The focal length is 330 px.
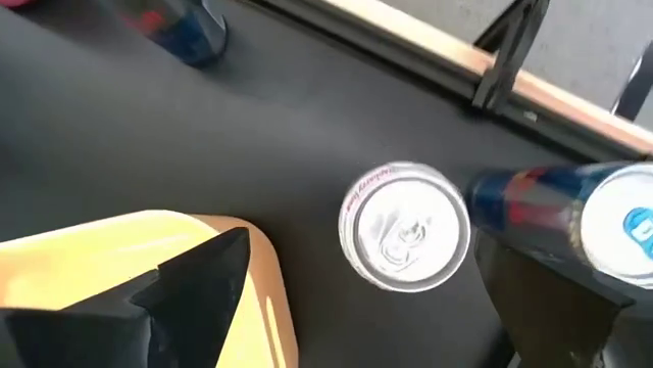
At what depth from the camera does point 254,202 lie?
281 millimetres

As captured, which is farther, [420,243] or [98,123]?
[98,123]

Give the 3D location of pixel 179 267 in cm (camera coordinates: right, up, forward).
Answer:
(-3.4, -1.9, 7.5)

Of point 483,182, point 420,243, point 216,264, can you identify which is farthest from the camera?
point 483,182

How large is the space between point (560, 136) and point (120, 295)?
290mm

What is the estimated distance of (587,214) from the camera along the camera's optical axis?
0.139 metres

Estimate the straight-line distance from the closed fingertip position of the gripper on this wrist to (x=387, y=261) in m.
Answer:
0.047

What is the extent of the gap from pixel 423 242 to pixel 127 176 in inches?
10.31

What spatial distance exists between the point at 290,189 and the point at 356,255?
137 mm

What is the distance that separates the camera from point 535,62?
1.026 metres

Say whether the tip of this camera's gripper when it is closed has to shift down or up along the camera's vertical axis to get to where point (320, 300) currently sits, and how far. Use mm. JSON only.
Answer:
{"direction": "down", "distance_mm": 78}

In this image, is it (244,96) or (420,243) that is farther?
(244,96)

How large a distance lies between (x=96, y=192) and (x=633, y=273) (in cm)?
36.7

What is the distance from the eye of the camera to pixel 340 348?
0.915ft

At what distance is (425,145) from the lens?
273 millimetres

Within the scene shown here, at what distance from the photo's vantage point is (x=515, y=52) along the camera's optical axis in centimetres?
23.0

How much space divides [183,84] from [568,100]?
317 millimetres

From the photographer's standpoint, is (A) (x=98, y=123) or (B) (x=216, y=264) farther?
(A) (x=98, y=123)

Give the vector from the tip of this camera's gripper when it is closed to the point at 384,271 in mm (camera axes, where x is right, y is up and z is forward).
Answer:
(14, -21, 42)

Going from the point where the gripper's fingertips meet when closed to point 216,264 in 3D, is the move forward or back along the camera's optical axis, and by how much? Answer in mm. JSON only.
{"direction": "back", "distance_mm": 28}

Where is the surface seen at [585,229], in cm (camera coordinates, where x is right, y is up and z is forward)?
(10.8, -1.9, 13.9)

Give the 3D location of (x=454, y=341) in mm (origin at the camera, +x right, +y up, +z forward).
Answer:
(103, -130, 273)

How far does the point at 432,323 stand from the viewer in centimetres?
27.4

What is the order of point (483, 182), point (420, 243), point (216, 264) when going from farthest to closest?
point (483, 182), point (420, 243), point (216, 264)

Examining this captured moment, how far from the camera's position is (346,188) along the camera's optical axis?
0.909 feet

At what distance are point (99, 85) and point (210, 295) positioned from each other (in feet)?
0.968

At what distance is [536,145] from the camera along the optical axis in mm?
269
